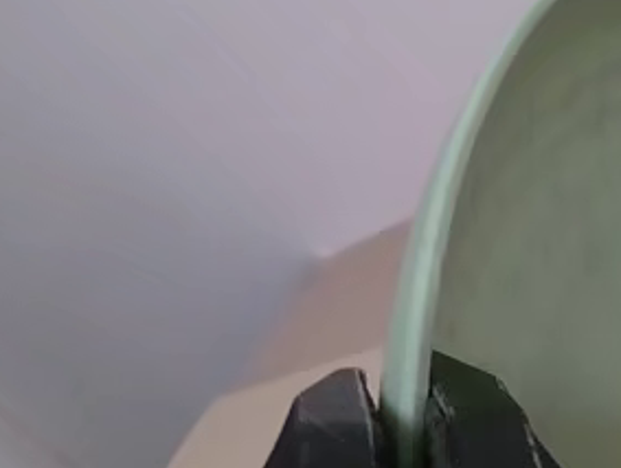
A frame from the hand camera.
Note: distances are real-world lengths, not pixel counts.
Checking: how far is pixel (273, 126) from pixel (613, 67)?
Approx. 28.0 inches.
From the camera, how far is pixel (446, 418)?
Approx. 3.0 inches.
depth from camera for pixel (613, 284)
Approx. 5.5 inches.
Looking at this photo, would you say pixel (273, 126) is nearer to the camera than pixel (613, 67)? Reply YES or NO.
NO.
